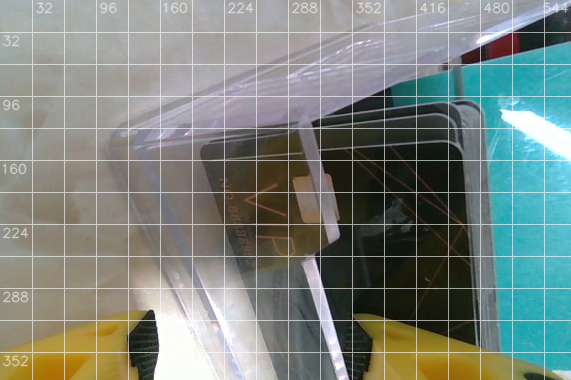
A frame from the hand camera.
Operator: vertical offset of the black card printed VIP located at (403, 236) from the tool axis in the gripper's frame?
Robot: up by 0.031 m
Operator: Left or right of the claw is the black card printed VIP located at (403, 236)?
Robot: right
